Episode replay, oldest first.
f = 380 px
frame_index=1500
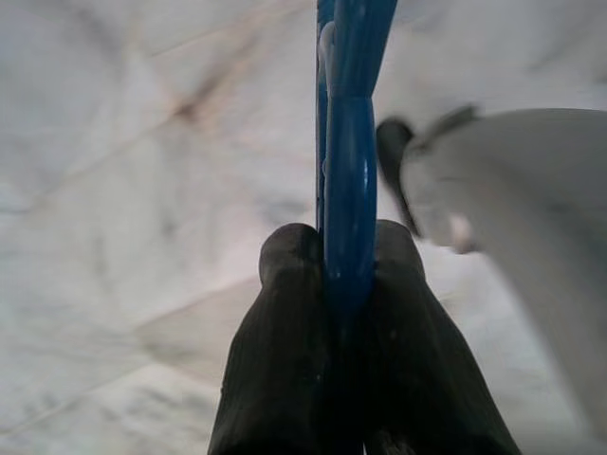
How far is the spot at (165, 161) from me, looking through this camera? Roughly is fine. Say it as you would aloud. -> Sixty-five centimetres.
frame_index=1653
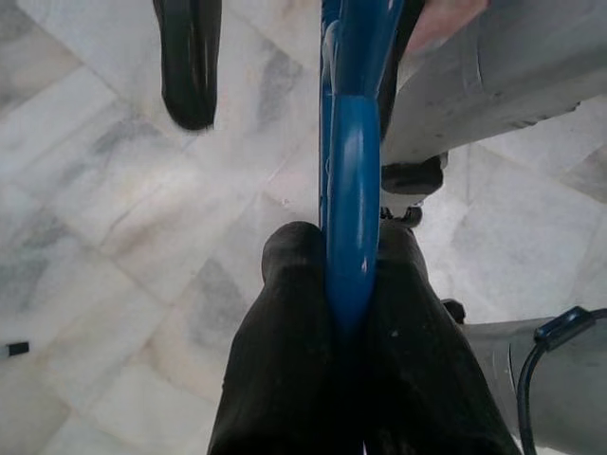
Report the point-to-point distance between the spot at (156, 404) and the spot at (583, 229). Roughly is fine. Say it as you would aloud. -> Ninety-eight centimetres.
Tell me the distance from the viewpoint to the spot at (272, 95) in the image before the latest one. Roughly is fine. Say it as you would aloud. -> Fifty-eight centimetres.
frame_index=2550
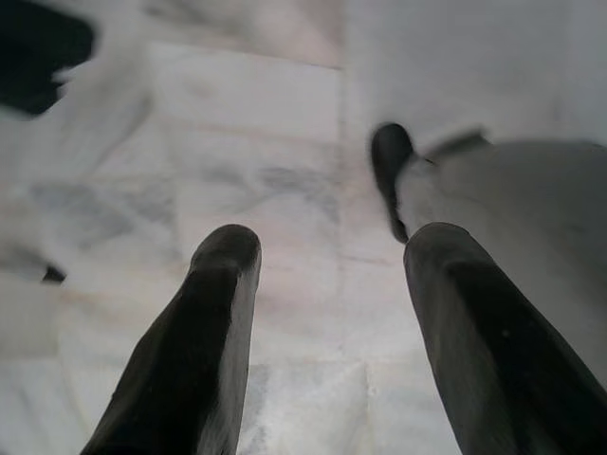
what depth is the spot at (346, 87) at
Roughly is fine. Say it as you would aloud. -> Fifty-six centimetres.
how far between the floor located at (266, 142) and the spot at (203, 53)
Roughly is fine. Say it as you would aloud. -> Sixteen centimetres.
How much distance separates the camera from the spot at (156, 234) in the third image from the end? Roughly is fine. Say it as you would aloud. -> Seventy-three centimetres.
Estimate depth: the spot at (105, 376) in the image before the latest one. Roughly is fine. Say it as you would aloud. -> Seventy-eight centimetres.
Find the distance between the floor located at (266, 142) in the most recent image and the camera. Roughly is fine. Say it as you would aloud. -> Fifty-nine centimetres.
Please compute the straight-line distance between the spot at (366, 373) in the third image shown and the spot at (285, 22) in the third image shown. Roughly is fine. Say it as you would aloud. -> Fifty-eight centimetres.
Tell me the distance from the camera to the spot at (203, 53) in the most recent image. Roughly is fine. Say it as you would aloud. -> Fifty-seven centimetres.
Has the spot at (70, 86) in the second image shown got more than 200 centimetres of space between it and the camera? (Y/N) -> N.
